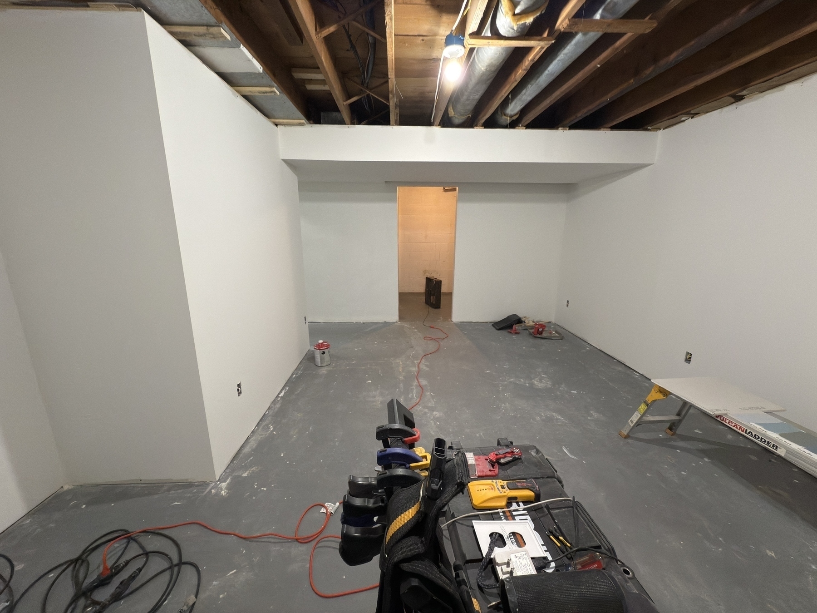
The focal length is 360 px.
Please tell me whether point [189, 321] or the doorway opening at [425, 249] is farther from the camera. the doorway opening at [425, 249]
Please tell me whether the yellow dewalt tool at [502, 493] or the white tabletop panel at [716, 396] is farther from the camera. the white tabletop panel
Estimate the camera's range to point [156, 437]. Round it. approximately 1.5m
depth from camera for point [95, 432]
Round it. approximately 1.5m
